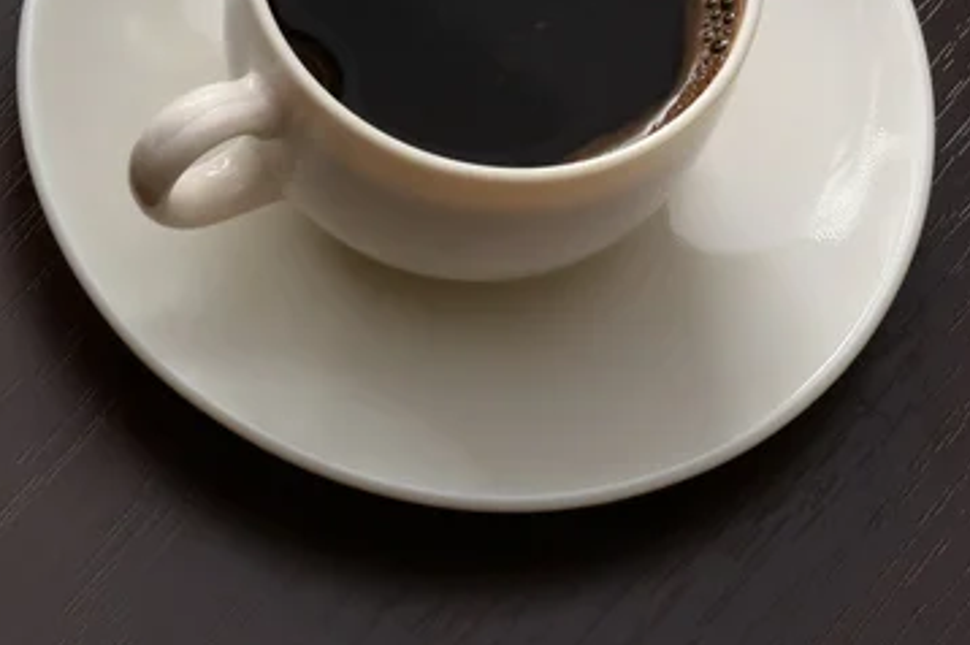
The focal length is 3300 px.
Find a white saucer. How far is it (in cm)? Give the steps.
Position in the image: (524, 345)
Opposite edges: (20, 60), (898, 280)
Size in pixels = sqrt((898 - 20)^2 + (280 - 60)^2) = 905 px
Actual size: about 14.6 cm
Depth = focal length * actual size / size in pixels = 3300 * 14.6 / 905 = 53.2 cm
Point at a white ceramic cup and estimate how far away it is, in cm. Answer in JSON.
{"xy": [377, 166], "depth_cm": 49.0}
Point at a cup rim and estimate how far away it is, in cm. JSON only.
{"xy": [489, 169], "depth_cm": 48.8}
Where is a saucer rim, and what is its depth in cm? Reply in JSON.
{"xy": [407, 489], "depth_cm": 50.9}
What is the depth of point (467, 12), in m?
0.521
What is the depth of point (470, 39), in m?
0.518
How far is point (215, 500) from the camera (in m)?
0.528
